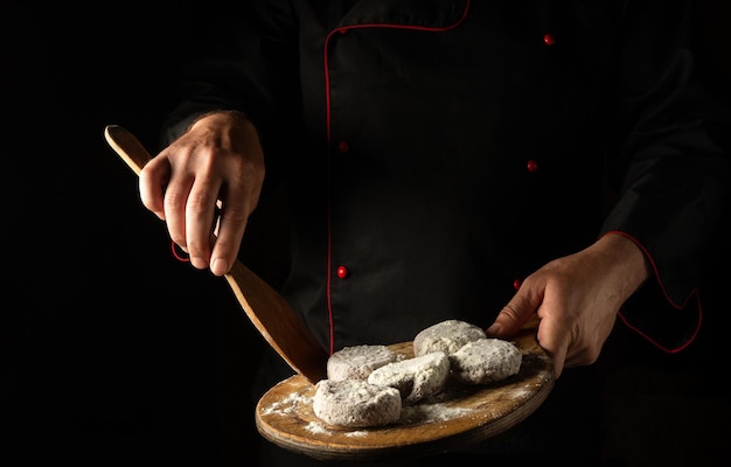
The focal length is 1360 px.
From the look of it, the wooden spatula is 1252 millimeters from the camera.
Between the wooden spatula at [249, 288] and the wooden cutting board at [415, 420], the distance is 212 millimeters.
The actual length of the wooden cutting board is close to 243 millimeters.
Along its longest axis, the wooden spatula measures 307 millimeters.
The distance from the camera to the wooden cutting board is 1146 millimeters.
